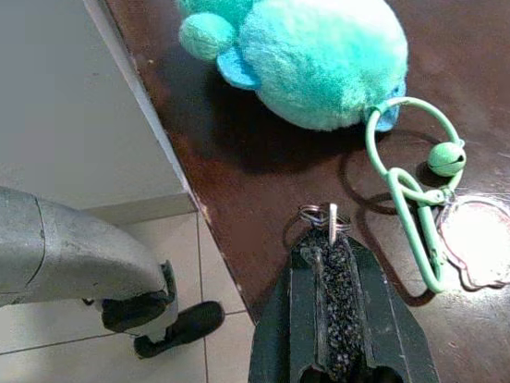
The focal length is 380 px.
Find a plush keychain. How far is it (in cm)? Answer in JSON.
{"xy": [300, 55], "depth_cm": 12.7}
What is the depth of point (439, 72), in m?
0.18
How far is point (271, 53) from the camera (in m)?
0.13
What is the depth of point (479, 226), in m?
0.14
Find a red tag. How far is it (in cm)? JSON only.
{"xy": [484, 241], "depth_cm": 13.9}
